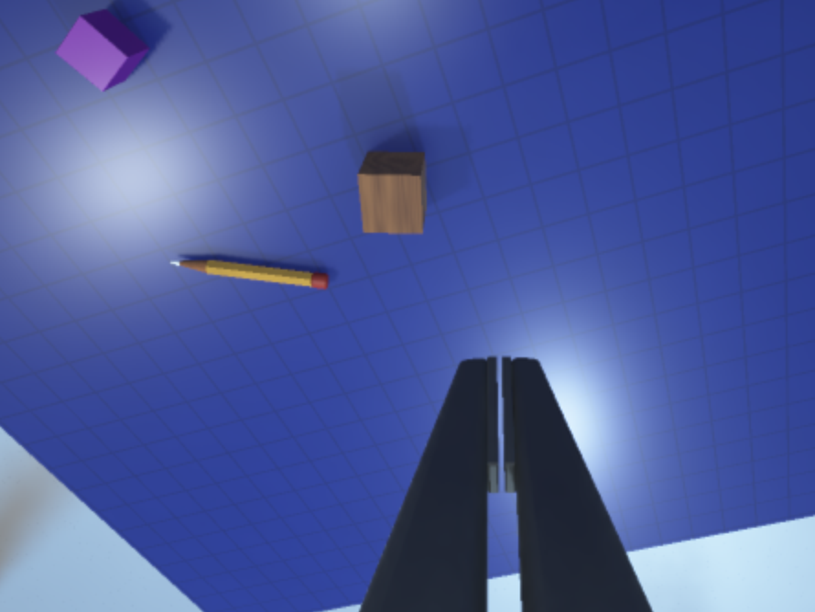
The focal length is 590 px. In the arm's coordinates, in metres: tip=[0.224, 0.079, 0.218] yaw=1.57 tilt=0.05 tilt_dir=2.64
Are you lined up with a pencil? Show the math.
Pencil: at (257, 272)
Where the gripper would land: (483, 103)
Gap right in the picture ≈ -0.150 m
Gap up in the picture ≈ -0.099 m
Picture right, in the arm's axes = (cos(yaw), sin(yaw)) = (cos(1.57), sin(1.57)) = (0.001, 1.000)
Picture up, in the arm's axes = (-sin(yaw), cos(yaw)) = (-1.000, 0.001)
Move = gap right × picture right + gap up × picture up = -0.150 × (0.001, 1.000) + (-0.099) × (-1.000, 0.001) = (0.099, -0.150) m
New position = tip + move = (0.224, 0.079) + (0.099, -0.150) = (0.323, -0.071) m
Distance to move = √(0.099² + (-0.150)²) = 0.180 m
Lined up (within 0.02 m)? 0.180 ≥ 0.02, so no
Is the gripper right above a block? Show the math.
Block: at (392, 193)
Where the gripper would land: (483, 103)
Gap right in the picture ≈ -0.052 m
Gap up in the picture ≈ -0.036 m
Picture right, in the arm's axes = (cos(yaw), sin(yaw)) = (cos(1.57), sin(1.57)) = (0.001, 1.000)
Picture up, in the arm's axes = (-sin(yaw), cos(yaw)) = (-1.000, 0.001)
Move = gap right × picture right + gap up × picture up = -0.052 × (0.001, 1.000) + (-0.036) × (-1.000, 0.001) = (0.036, -0.052) m
New position = tip + move = (0.224, 0.079) + (0.036, -0.052) = (0.260, 0.027) m
Distance to move = √(0.036² + (-0.052)²) = 0.063 m
Lined up (within 0.02 m)? 0.063 ≥ 0.02, so no
